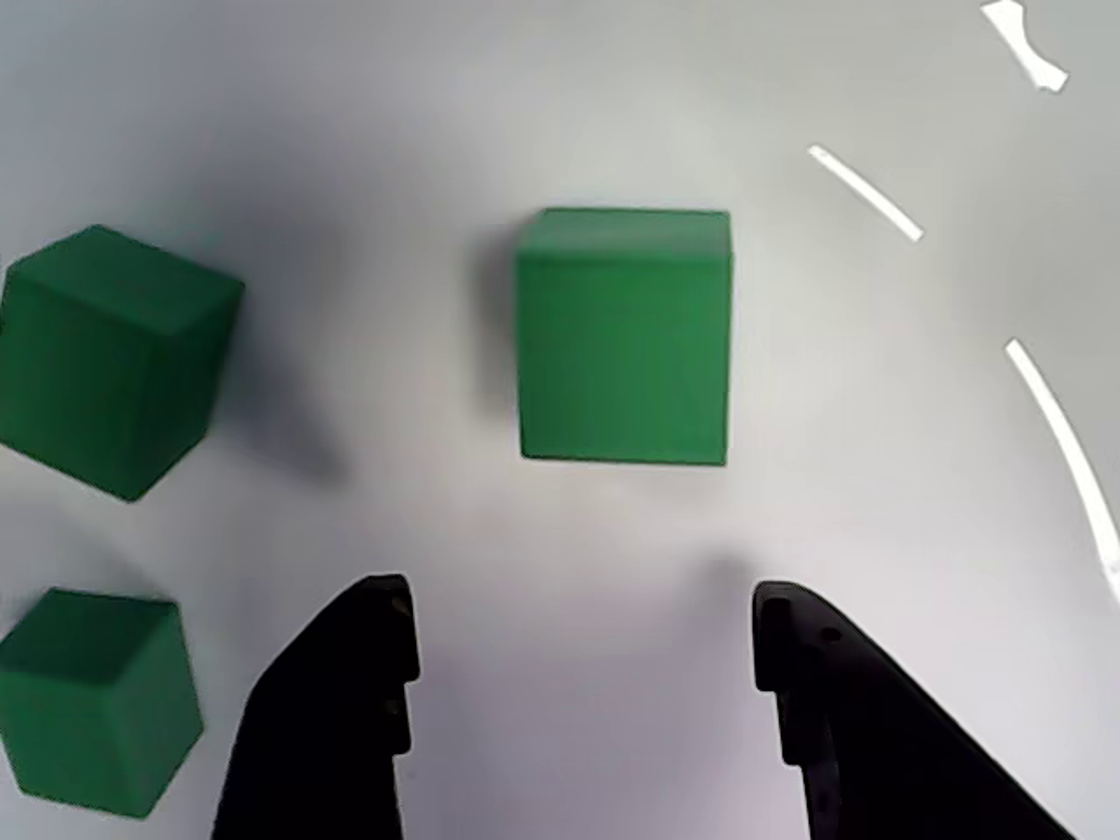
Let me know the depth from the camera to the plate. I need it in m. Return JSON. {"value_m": 0.112}
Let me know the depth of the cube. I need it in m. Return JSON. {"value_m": 0.087}
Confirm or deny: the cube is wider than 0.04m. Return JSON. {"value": false}
